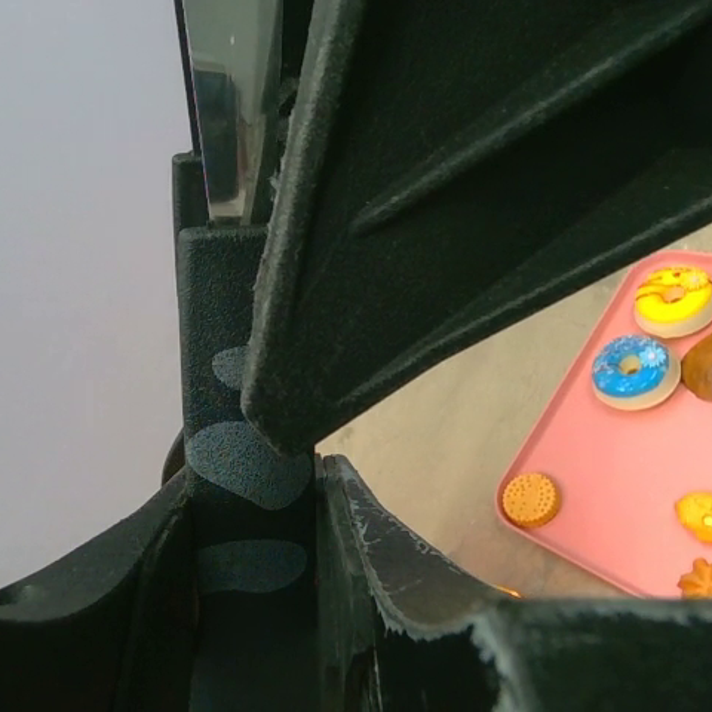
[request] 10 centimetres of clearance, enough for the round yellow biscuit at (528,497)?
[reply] yep
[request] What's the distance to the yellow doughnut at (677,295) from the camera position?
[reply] 54.9 centimetres.
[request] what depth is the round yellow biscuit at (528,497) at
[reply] It's 55.3 centimetres away.
